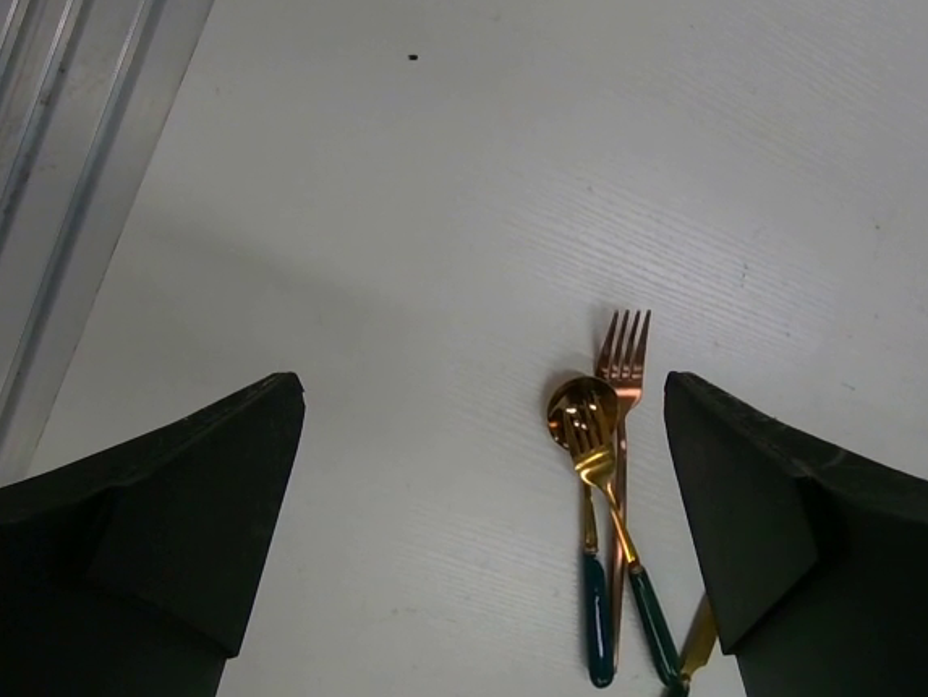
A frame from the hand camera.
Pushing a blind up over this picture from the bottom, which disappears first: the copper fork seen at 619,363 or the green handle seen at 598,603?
The green handle.
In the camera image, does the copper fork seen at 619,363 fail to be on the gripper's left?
Yes.
